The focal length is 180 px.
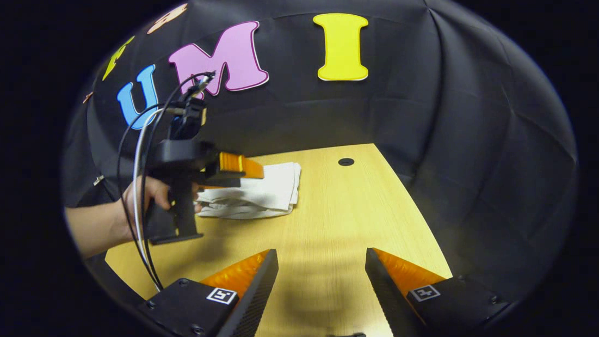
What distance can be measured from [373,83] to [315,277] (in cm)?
64.8

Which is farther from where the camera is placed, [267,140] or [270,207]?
[267,140]

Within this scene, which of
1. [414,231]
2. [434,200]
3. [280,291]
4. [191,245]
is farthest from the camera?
[434,200]

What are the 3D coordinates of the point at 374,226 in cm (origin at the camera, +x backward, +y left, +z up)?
(-32.9, -15.9, -14.0)

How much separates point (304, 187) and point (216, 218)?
0.29 meters

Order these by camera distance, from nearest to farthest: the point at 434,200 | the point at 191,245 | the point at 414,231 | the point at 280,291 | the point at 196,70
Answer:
the point at 280,291 < the point at 414,231 < the point at 191,245 < the point at 196,70 < the point at 434,200

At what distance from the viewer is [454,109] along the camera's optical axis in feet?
1.32

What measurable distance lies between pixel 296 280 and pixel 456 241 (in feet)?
2.32

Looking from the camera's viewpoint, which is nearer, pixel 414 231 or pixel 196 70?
pixel 414 231

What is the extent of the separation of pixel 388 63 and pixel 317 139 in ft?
1.41

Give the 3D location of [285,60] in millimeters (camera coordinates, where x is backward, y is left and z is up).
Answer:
(-448, 56, 386)

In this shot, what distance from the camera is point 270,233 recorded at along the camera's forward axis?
37.2cm

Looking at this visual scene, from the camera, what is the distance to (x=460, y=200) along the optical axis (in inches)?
17.27

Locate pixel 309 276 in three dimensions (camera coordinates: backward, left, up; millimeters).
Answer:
(-257, -12, -220)

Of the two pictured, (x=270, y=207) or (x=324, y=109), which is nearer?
(x=270, y=207)

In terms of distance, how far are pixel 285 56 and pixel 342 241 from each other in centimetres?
59.6

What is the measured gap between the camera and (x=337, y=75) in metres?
0.48

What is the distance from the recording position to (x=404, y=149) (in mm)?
633

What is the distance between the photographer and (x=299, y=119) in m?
0.61

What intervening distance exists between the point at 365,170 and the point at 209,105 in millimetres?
610

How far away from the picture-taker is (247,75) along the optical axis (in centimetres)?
48.0

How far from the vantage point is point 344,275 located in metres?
0.24

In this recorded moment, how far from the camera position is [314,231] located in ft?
1.17
